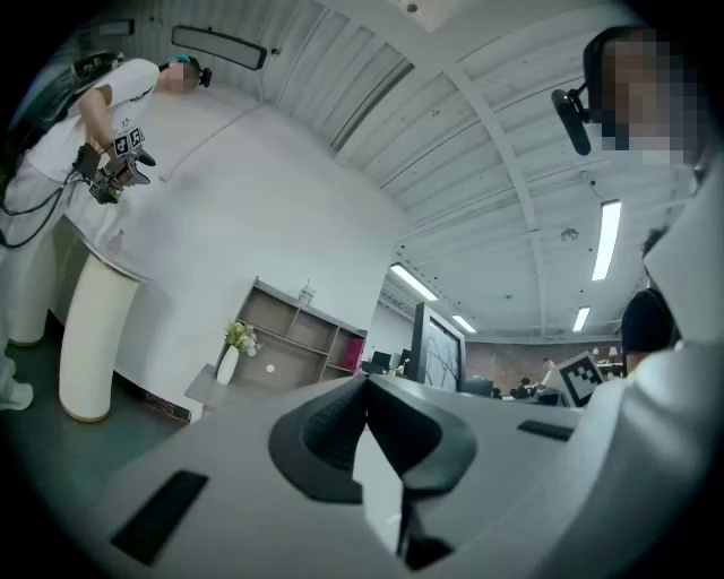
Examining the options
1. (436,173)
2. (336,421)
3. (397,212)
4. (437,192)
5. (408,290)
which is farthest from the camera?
(408,290)

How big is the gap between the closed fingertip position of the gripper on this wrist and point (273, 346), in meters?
1.101

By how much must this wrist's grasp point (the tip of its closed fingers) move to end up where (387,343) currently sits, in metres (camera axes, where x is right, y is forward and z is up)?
(0.649, 4.313, -1.386)

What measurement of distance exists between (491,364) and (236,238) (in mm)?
5996

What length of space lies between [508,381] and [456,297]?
2904 mm

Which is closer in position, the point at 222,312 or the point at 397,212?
the point at 222,312

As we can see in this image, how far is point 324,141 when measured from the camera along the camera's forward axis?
1.424 m

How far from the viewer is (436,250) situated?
2458 mm

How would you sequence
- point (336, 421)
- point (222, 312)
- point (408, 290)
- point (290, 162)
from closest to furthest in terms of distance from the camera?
point (336, 421) < point (222, 312) < point (290, 162) < point (408, 290)

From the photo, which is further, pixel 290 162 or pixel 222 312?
pixel 290 162

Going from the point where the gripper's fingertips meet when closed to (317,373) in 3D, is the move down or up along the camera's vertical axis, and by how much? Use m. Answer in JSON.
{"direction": "down", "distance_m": 0.522}

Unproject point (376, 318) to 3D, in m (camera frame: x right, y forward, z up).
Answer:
(0.339, 4.319, -0.739)

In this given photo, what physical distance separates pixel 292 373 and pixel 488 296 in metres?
3.590

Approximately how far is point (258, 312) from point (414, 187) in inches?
75.75

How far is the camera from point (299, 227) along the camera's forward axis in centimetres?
119.9

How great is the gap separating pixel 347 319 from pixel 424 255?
1.879 m

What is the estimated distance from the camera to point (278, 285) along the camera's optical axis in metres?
1.075

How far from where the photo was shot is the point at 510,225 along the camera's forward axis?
1579mm

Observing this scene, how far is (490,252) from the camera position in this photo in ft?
6.795

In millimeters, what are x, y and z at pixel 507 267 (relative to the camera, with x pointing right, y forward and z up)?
(2210, 2143, 341)

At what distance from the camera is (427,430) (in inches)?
2.22

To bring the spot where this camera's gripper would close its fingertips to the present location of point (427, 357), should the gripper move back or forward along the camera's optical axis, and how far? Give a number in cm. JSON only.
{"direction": "forward", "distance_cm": 6.4}

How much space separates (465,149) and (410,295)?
317.0 centimetres

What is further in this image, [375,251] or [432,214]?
[432,214]

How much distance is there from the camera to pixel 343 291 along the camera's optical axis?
1.361 m

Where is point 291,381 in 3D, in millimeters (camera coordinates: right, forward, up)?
(-481, 1016, -620)

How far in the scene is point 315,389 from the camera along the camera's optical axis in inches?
3.32
